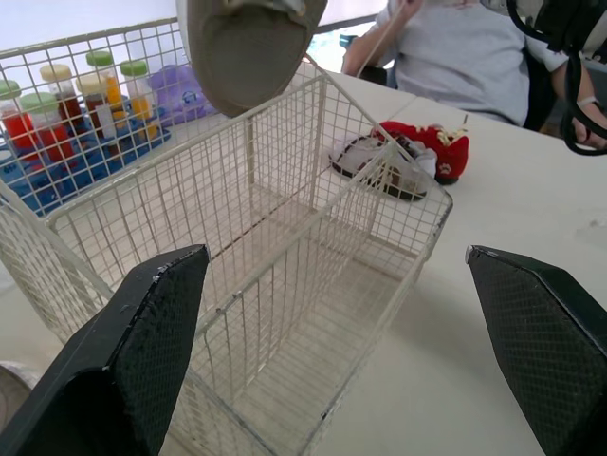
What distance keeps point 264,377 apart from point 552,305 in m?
0.271

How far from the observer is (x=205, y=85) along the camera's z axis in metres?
0.278

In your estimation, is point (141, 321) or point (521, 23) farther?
point (521, 23)

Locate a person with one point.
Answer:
(464, 47)

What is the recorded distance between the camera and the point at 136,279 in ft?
0.238

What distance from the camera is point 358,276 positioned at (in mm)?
391

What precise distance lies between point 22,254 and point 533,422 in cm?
23.4

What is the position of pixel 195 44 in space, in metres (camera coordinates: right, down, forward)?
(-0.076, -0.126, 0.253)

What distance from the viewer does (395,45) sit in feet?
3.866

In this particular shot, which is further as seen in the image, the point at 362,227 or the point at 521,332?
the point at 362,227

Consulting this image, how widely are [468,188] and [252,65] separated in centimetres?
37.8

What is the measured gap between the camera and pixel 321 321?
34.8 cm

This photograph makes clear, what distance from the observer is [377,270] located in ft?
1.306

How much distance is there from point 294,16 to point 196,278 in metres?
0.240

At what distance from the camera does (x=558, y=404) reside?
6.6 cm

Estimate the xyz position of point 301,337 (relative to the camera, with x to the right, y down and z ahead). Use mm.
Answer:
(-5, 98, 334)

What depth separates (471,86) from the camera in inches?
43.38
